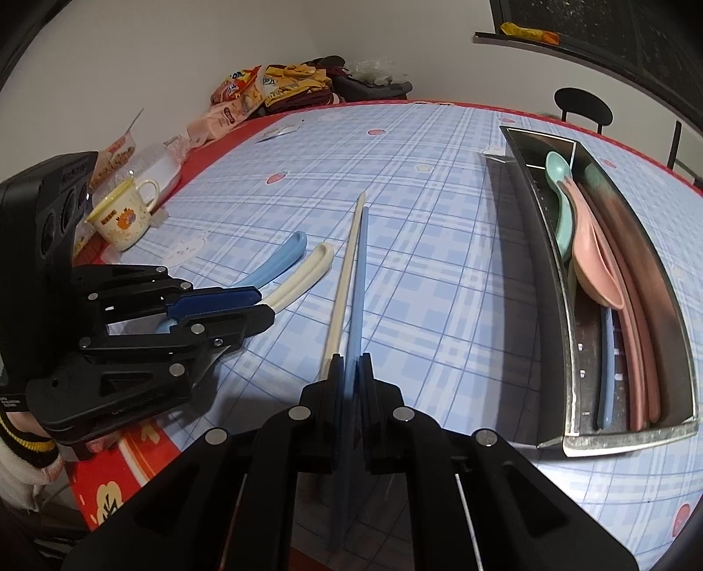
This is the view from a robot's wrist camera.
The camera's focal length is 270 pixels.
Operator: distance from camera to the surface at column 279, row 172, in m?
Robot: 0.310 meters
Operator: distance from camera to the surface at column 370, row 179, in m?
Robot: 0.249 meters
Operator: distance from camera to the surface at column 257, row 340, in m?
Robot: 0.157 meters
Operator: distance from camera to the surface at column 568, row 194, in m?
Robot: 0.151 meters
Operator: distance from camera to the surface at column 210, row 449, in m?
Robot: 0.060 meters
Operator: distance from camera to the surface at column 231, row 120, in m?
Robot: 0.633 meters
